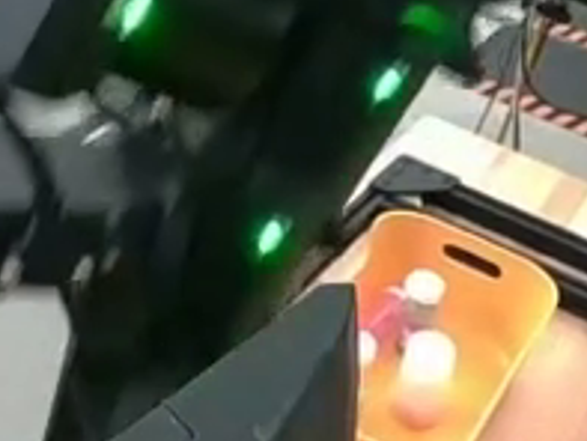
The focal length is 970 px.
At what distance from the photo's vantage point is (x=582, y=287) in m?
0.750

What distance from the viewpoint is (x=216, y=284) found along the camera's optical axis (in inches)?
11.58

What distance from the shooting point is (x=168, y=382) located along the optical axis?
0.992 feet

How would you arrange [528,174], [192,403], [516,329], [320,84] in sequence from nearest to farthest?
[192,403]
[320,84]
[516,329]
[528,174]

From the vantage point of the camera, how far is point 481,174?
0.879 metres

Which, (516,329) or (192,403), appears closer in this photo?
(192,403)

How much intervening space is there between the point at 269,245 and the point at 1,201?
0.245 ft

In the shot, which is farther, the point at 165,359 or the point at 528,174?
the point at 528,174

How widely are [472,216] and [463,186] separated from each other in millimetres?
33

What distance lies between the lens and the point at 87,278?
0.283 meters

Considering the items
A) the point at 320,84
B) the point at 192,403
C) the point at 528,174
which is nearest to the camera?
the point at 192,403

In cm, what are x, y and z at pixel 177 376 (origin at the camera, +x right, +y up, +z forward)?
(-3.4, -4.7, 30.2)

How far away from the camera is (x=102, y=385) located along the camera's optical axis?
1.007ft

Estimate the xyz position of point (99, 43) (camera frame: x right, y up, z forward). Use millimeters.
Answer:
(-45, 43, 237)

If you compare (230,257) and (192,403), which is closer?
(192,403)

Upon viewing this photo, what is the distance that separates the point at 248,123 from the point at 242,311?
0.060 meters

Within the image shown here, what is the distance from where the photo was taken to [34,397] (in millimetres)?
1687

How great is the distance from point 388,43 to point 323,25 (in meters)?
0.019

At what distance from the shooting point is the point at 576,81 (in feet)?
8.612

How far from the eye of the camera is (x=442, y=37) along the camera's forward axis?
271mm

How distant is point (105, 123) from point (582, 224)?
2.040 ft

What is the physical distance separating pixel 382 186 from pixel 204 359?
1.766 ft

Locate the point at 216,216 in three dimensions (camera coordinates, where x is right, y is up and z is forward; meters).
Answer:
(-0.021, 0.002, 0.285)
